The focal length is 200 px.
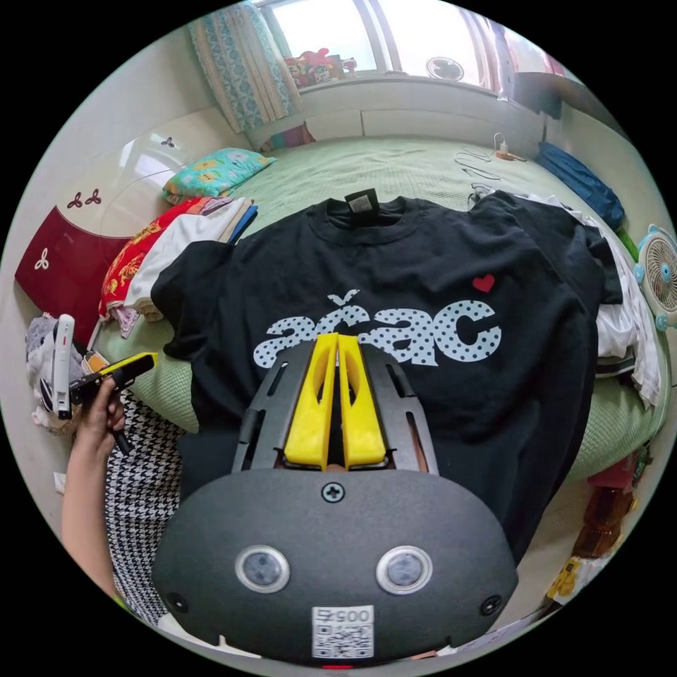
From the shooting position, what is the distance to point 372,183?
38.3 cm

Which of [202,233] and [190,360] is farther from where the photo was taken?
[202,233]

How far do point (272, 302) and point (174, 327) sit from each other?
0.206m

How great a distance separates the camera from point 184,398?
0.808ft

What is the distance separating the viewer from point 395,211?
0.299 meters

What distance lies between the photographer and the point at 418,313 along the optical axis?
0.702 ft

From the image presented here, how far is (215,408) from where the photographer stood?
0.723 ft

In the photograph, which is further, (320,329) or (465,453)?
(320,329)

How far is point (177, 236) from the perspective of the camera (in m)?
0.331

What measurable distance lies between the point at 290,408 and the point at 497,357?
0.196 m

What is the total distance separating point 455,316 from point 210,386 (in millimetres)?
318

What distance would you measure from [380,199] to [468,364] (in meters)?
0.350

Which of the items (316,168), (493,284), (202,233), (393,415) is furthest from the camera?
(316,168)

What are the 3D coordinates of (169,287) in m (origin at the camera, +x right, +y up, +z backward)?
(-0.284, 0.091, -0.248)

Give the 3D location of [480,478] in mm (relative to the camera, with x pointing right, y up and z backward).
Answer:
(119, -116, -118)

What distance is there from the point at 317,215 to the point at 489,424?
15.65 inches

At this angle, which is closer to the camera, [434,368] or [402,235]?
[434,368]

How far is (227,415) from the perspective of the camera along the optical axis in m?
0.212

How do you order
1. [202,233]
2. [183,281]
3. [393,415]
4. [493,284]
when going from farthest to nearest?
[202,233], [183,281], [493,284], [393,415]

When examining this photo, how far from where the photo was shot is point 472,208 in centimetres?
25.0

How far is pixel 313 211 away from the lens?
321 millimetres

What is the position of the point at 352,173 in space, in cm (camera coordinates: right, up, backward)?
(3.3, 47.1, -43.6)

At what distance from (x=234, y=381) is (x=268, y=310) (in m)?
0.105
